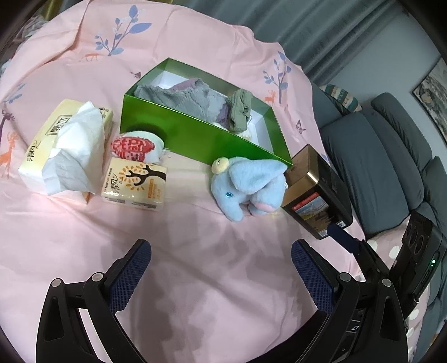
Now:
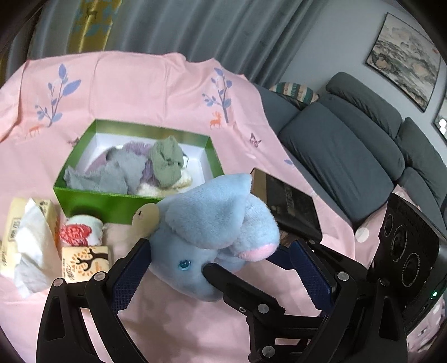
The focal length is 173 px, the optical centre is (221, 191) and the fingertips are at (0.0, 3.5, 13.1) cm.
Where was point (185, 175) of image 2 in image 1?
[247, 130]
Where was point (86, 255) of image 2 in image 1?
[141, 170]
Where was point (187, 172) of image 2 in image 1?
[248, 129]
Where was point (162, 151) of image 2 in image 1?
[243, 99]
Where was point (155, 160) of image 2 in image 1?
[236, 104]
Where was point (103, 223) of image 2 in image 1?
[163, 147]
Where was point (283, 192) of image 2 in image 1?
[329, 172]
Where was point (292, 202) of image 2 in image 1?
[334, 182]
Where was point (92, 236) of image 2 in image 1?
[154, 152]
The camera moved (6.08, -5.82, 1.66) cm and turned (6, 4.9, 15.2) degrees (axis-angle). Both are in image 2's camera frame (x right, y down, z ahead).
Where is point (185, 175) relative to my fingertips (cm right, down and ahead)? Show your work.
Match in image 1: (247, 130)
Lens distortion: small
Corrected for the turn = (247, 130) rotated by (-6, -4.9, -15.2) degrees = (218, 147)
Shift in x = 218 − 185 = 33 px
Pixels from centre = 218 − 221 = -3 px
Depth = (focal length × move right − pixels from centre × move ahead) / shift = (173 × 6.08 − (-3) × 1.66) / 33 = (1051.84 − (-4.98)) / 33 = 1056.82 / 33 = 32.0 cm
Right of the camera ≈ -6.8 cm
Down from the camera ≈ -3.0 cm
From the fingertips = (right, down, depth) − fingertips = (-6.8, -3.0, 32.0) − (0.0, 3.5, 13.1) = (-6.8, -6.5, 18.9) cm
Between the fingers? no
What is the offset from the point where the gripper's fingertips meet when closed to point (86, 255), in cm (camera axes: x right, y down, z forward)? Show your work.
Match in image 1: (141, 170)
Lens distortion: too large to triangulate
Depth by eye ≈ 15.2 cm
Right of the camera ≈ -16.5 cm
Down from the camera ≈ 8.0 cm
From the fingertips = (right, down, depth) − fingertips = (-16.5, 8.0, 15.2) − (0.0, 3.5, 13.1) = (-16.5, 4.5, 2.1) cm
Between the fingers? no
